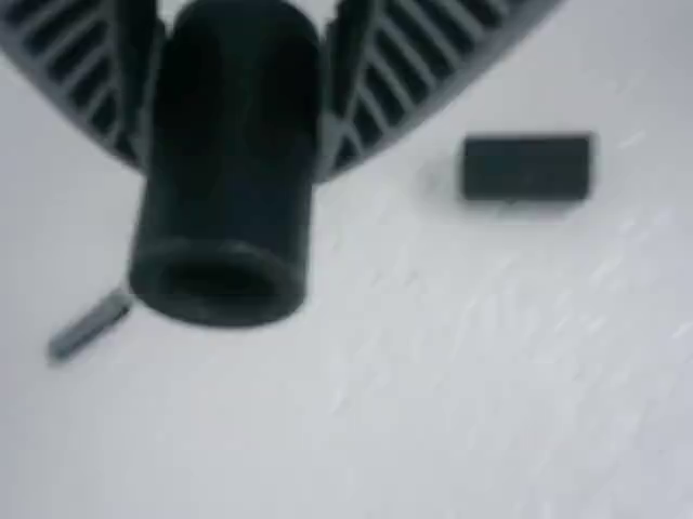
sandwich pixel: No sandwich in this image
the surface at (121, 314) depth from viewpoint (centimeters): 25.7
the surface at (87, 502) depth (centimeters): 26.6
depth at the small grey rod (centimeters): 25.4
